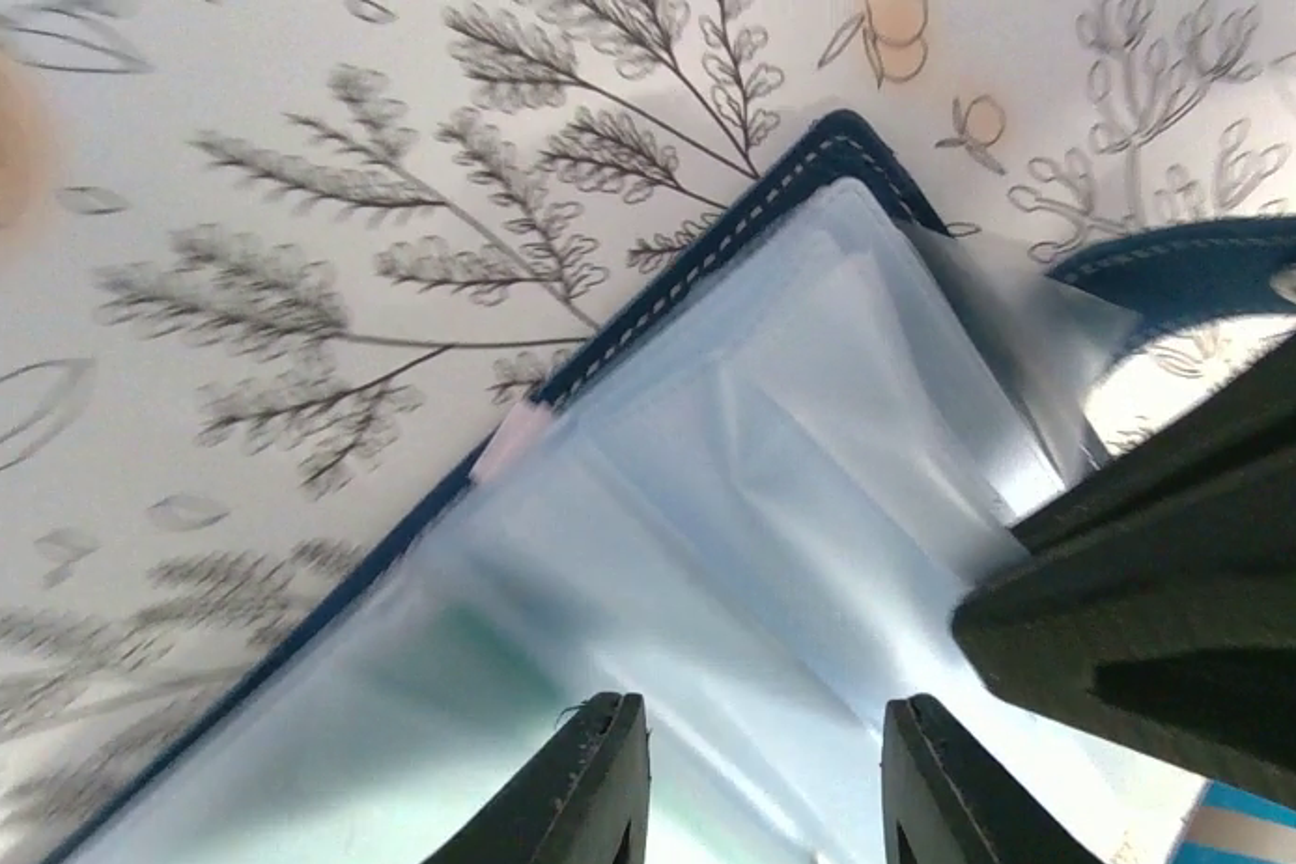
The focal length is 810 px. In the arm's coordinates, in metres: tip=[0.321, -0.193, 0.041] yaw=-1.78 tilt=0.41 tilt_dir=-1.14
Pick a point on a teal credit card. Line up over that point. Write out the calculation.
Teal credit card: at (1253, 848)
Where the gripper would land: (708, 640)
Error right in the image ~ 0.121 m
Error up in the image ~ -0.069 m
Image right, in the arm's axes = (cos(yaw), sin(yaw)) = (cos(-1.78), sin(-1.78)) = (-0.208, -0.978)
Image up, in the arm's axes = (-sin(yaw), cos(yaw)) = (0.978, -0.208)
Move = error right * image right + error up * image up = 0.121 * (-0.208, -0.978) + (-0.069) * (0.978, -0.208) = (-0.093, -0.104) m
New position = tip + move = (0.321, -0.193) + (-0.093, -0.104) = (0.228, -0.297) m
Length of the move = sqrt((-0.093)**2 + (-0.104)**2) = 0.140 m
Lined up already (within 0.02 m)? 0.140 >= 0.02, so no
